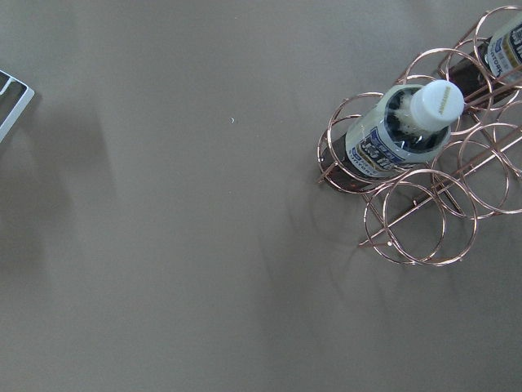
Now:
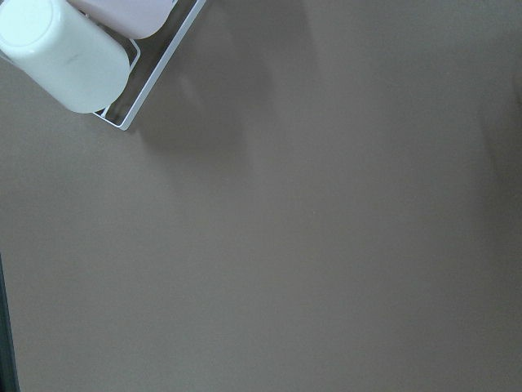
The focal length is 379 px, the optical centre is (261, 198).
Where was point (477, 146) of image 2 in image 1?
[254, 256]
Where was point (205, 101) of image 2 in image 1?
[7, 222]
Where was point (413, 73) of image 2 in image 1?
[198, 192]
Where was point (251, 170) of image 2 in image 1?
[49, 287]
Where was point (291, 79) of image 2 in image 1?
[88, 200]
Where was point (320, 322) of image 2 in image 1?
out of view
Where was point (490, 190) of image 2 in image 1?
[265, 296]
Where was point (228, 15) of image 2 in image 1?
[31, 140]
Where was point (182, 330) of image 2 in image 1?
out of view
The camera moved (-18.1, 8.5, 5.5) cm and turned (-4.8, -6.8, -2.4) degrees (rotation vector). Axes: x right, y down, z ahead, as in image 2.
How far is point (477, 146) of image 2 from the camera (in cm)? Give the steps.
Same point in image 1: (254, 256)
Lens distortion: small
Corrected for the turn = (254, 256) rotated by (4.8, 6.8, 2.4) degrees = (297, 225)
Disparity in x = 297 - 477 = -180 px
Pixels from centre = 297 - 261 = 36 px
Depth = (focal length * move right - pixels from centre * move ahead) / disparity = (379 * (-18.1) - 36 * 5.5) / (-180) = (-6859.9 - 198) / (-180) = -7057.9 / (-180) = 39.2 cm
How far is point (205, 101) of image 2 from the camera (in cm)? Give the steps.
Same point in image 1: (7, 222)
Lens distortion: small
Corrected for the turn = (7, 222) rotated by (4.8, 6.8, 2.4) degrees = (68, 181)
Disparity in x = 68 - 205 = -137 px
Pixels from centre = 68 - 261 = -193 px
Depth = (focal length * move right - pixels from centre * move ahead) / disparity = (379 * (-18.1) - (-193) * 5.5) / (-137) = (-6859.9 - (-1061.5)) / (-137) = -5798.4 / (-137) = 42.3 cm
